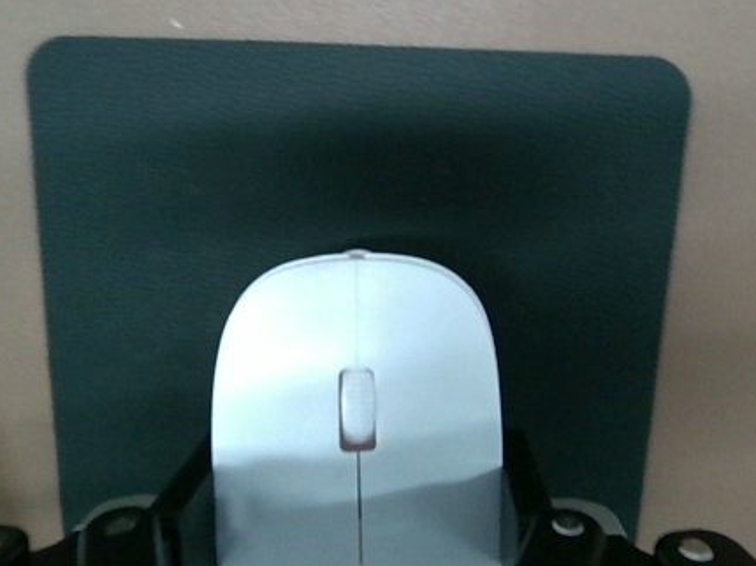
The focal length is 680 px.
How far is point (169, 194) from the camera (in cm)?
17.2
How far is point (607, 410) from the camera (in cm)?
18.4
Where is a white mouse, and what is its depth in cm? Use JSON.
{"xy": [357, 450], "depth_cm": 13.9}
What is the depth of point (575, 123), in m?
0.168
